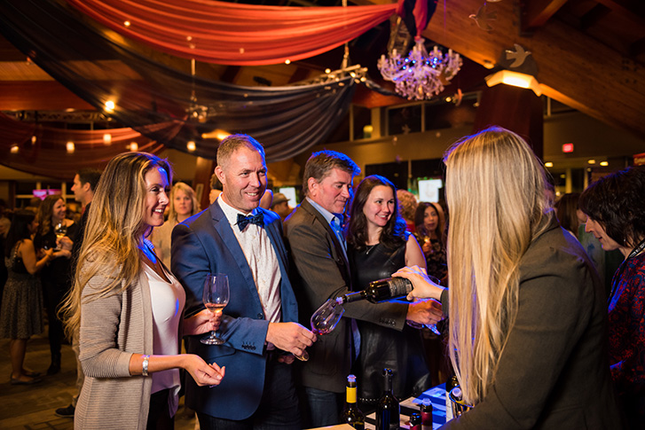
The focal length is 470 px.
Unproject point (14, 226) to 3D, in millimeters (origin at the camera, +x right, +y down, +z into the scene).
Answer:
(-3195, 120, 4871)

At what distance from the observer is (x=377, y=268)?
257cm

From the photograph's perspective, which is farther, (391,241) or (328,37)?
(328,37)

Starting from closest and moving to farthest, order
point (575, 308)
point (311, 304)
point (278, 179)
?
point (575, 308)
point (311, 304)
point (278, 179)

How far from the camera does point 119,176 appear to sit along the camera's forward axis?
1.69 metres

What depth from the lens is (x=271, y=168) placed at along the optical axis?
1525 cm

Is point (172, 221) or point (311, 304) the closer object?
point (311, 304)

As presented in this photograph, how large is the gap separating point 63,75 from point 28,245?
3.02 metres

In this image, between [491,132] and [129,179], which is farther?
[129,179]

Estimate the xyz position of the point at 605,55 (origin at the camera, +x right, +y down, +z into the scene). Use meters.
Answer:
(2.75, -1.55, 4.56)

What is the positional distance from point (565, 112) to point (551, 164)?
122cm

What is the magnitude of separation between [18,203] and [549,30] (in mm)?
17809

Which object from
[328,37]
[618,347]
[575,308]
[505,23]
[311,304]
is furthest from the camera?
[505,23]

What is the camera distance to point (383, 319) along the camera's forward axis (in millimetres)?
2158

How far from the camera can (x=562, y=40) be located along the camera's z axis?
449 cm

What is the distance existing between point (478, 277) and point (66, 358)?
19.8 ft

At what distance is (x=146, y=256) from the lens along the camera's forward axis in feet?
5.80

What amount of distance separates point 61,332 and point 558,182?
10.8m

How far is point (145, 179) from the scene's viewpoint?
1.73 meters

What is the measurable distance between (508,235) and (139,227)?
1.27 meters

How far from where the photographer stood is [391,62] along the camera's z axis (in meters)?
6.83

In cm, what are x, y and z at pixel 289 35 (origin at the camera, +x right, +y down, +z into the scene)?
(-22, -122, 321)

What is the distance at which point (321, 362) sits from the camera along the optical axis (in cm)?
215
